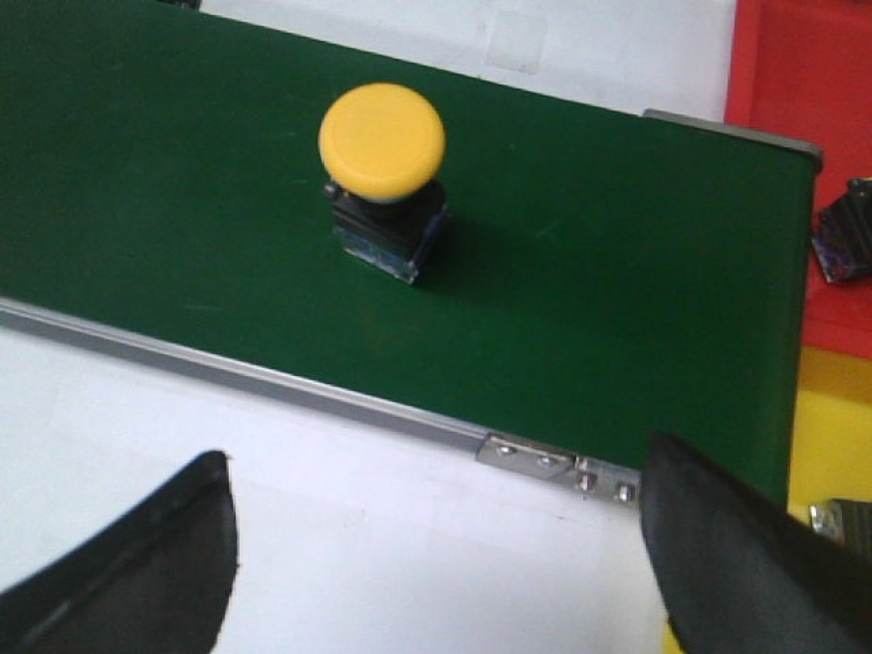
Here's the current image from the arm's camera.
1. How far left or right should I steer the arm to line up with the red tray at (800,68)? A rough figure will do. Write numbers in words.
twenty-one centimetres to the right
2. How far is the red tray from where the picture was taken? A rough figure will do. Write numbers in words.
thirty-nine centimetres
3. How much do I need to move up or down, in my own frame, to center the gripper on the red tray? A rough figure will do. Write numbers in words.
seven centimetres up
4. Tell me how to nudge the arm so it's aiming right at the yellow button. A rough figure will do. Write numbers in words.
two centimetres to the left, five centimetres up
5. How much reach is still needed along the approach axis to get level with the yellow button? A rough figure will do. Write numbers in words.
ten centimetres
